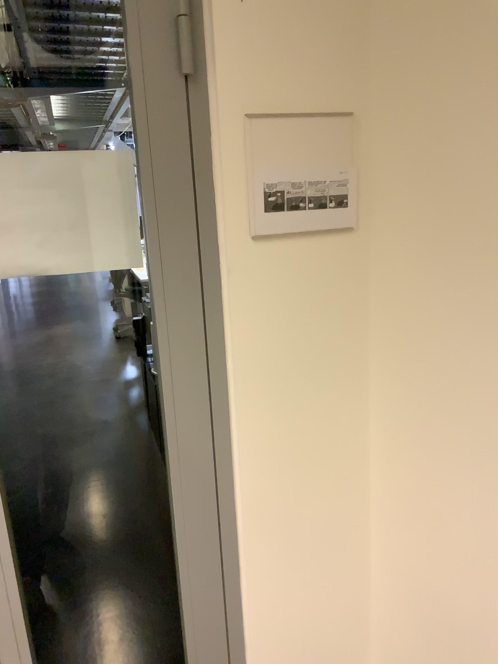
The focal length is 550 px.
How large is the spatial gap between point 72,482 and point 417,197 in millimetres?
2735

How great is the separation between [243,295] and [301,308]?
0.12m

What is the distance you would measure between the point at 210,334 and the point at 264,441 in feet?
0.82

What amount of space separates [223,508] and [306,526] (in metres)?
0.19

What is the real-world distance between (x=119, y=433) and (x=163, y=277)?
2.92 meters

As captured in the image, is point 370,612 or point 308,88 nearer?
point 308,88

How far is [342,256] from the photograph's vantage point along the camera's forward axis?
1096 millimetres

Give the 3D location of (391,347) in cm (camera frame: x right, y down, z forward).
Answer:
(28, 4, 108)

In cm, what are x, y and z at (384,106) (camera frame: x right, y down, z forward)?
(24, -39, 100)

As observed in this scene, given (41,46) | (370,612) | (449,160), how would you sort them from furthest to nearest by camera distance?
(41,46) → (370,612) → (449,160)

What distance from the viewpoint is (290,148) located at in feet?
3.33

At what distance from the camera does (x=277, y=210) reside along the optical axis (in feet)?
3.39

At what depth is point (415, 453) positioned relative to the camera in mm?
1042

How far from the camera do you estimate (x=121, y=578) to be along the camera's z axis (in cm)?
235

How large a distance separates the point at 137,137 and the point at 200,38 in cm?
20

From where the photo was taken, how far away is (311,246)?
1.07m

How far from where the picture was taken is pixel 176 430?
109 centimetres

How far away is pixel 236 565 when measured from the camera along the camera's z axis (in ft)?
3.90

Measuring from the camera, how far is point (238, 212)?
3.32ft

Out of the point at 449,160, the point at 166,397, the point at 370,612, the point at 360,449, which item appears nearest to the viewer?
the point at 449,160

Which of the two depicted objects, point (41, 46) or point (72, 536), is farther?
point (72, 536)

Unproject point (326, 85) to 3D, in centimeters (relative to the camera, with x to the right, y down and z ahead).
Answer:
(14, -44, 101)

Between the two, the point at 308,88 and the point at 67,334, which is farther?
the point at 67,334
